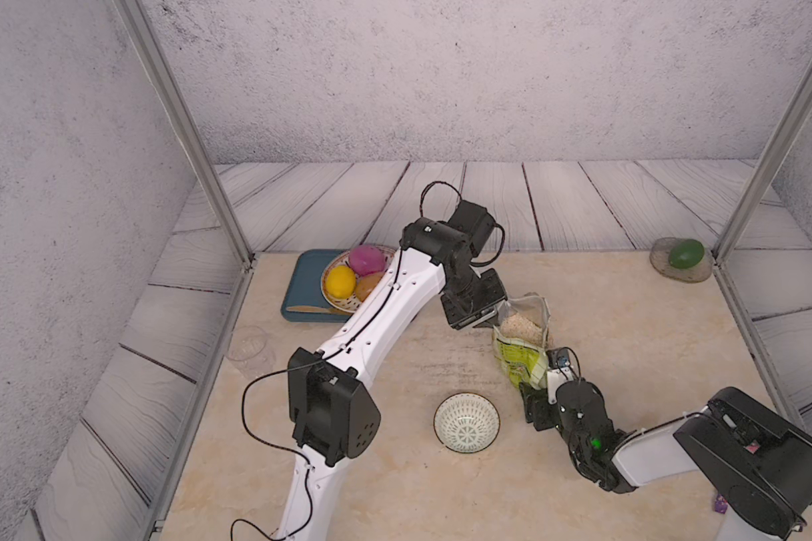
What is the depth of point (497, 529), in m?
0.832
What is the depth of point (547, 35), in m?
0.885
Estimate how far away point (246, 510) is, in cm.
85.3
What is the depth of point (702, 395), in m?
0.994
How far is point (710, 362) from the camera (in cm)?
104.4
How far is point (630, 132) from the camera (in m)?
1.025
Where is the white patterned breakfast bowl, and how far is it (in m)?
(465, 422), 0.940 m
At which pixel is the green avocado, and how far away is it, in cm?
(686, 253), 118.1 cm
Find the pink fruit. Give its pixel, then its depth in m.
(365, 259), 1.131 m
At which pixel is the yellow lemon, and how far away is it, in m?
(340, 281), 1.112 m
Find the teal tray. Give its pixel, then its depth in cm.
(303, 287), 116.0 cm
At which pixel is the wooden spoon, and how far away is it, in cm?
(293, 307), 112.9 cm
